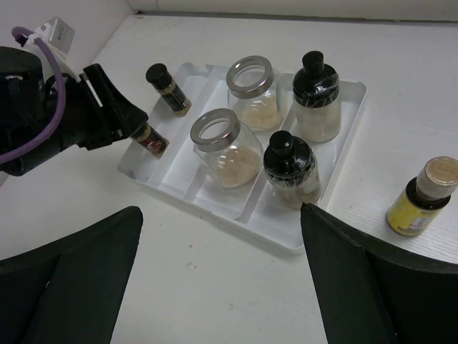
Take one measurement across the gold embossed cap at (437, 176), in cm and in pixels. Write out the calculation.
Physical span ≈ 3.6 cm
Edges: (437, 157), (437, 198)
Span in pixels = 198 - 157 = 41 px
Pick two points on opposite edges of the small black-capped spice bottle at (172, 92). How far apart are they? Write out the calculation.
Physical span ≈ 10.5 cm
Edges: (150, 66), (188, 110)
Span in pixels = √((188 - 150)² + (110 - 66)²) = 58 px
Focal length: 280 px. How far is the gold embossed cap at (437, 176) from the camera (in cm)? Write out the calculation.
Distance = focal length · physical span / span in pixels = 280 · 3.6 / 41 = 24.6 cm
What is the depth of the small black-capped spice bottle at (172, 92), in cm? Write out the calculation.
Distance = focal length · physical span / span in pixels = 280 · 10.5 / 58 = 50.7 cm
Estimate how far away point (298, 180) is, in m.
0.32
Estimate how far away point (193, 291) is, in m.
0.41
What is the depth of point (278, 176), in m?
0.32
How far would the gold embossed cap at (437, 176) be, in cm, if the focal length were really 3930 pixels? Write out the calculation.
Distance = focal length · physical span / span in pixels = 3930 · 3.6 / 41 = 345.1 cm
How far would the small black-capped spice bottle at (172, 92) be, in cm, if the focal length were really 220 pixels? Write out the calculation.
Distance = focal length · physical span / span in pixels = 220 · 10.5 / 58 = 39.8 cm
